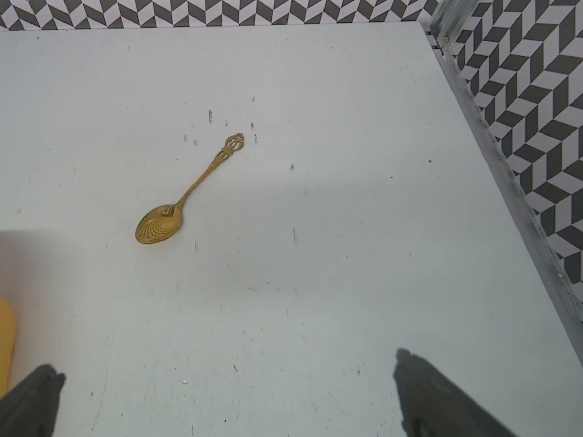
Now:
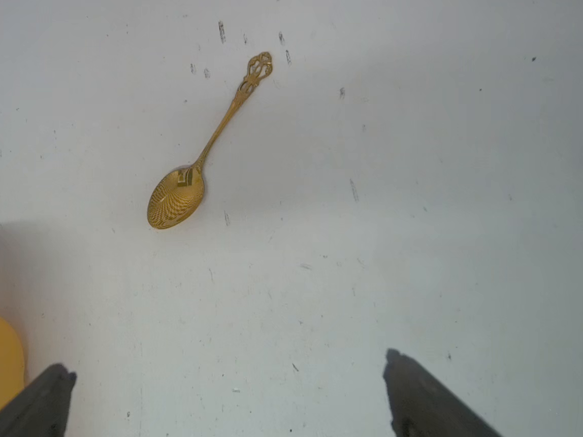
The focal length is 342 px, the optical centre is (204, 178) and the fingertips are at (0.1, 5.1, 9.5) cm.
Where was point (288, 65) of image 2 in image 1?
[255, 144]
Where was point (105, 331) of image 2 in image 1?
[86, 323]
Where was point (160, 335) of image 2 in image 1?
[130, 330]
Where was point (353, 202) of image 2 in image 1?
[294, 245]
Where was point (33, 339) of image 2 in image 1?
[25, 324]
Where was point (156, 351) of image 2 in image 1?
[125, 343]
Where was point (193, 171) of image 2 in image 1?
[175, 208]
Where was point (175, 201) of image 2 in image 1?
[158, 226]
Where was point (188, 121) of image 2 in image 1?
[176, 173]
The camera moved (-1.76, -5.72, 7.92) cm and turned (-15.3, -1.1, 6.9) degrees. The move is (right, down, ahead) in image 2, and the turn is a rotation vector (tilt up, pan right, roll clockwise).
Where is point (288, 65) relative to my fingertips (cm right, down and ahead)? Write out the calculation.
In image 1: (255, 144)
Lens distortion: small
With the camera's turn undone = (255, 144) rotated by (15.3, 1.1, -6.9) degrees = (255, 40)
Disparity in x = 255 - 288 = -33 px
Pixels from centre = 255 - 204 = 51 px
Depth = (focal length * move right - pixels from centre * move ahead) / disparity = (342 * (-1.76) - 51 * 7.92) / (-33) = (-601.92 - 403.92) / (-33) = -1005.84 / (-33) = 30.5 cm
Right of the camera ~ 7.4 cm
Down from the camera ~ -9.5 cm
Offset = (right, down, depth) - fingertips = (7.4, -9.5, 30.5) - (0.1, 5.1, 9.5) = (7.3, -14.6, 21.0) cm
Would closing now pinch that exact spot? no
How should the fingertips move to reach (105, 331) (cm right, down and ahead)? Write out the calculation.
In image 1: (86, 323)
Lens distortion: small
With the camera's turn undone = (86, 323) rotated by (15.3, 1.1, -6.9) degrees = (113, 235)
Disparity in y = 235 - 331 = -96 px
Pixels from centre = 235 - 178 = 57 px
Depth = (focal length * move down - pixels from centre * move ahead) / disparity = (342 * (-5.72) - 57 * 7.92) / (-96) = (-1956.24 - 451.44) / (-96) = -2407.68 / (-96) = 25.1 cm
Right of the camera ~ -7.3 cm
Down from the camera ~ 10.5 cm
Offset = (right, down, depth) - fingertips = (-7.3, 10.5, 25.1) - (0.1, 5.1, 9.5) = (-7.4, 5.4, 15.6) cm
Would closing now pinch that exact spot? no
